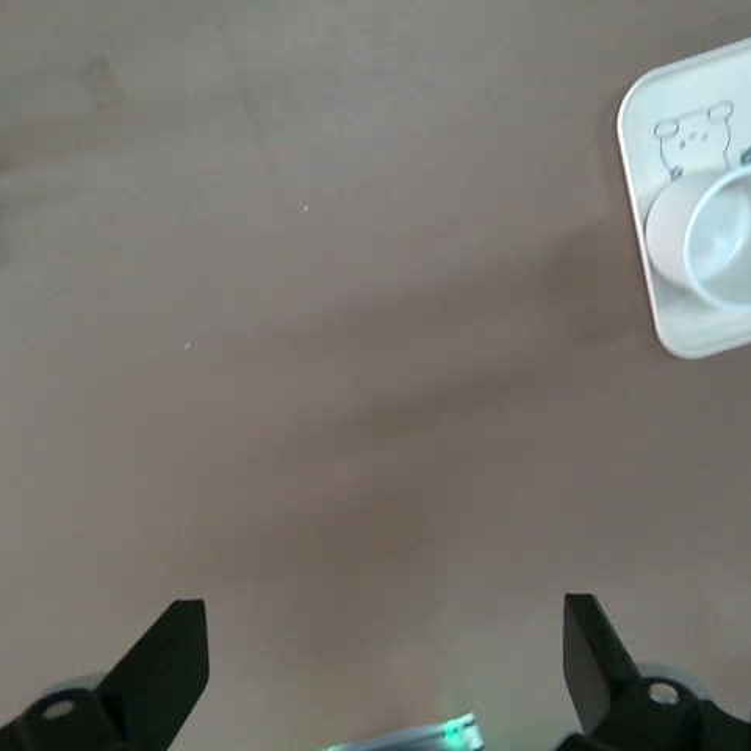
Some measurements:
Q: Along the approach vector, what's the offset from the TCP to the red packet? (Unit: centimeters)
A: There isn't a red packet in this view.
Q: Locate the cup and estimate the distance from the camera (centimeters).
A: [739, 235], 47.0 centimetres
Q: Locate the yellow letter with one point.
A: I don't see the yellow letter anywhere in the frame.
